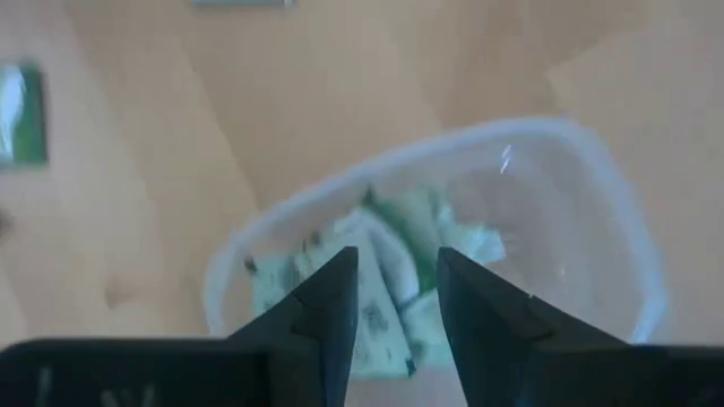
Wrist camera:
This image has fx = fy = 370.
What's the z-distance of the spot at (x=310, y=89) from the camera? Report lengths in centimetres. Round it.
17 cm
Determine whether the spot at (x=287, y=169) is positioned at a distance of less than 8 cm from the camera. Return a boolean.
false
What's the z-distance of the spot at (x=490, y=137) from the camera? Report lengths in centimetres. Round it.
16 cm
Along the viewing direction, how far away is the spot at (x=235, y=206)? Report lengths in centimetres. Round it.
18 cm
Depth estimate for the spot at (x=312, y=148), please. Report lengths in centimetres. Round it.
17 cm
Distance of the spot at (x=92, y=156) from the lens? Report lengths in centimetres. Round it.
19 cm
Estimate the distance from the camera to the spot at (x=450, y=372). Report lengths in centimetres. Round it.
17 cm
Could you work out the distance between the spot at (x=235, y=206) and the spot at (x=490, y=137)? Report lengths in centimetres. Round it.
12 cm
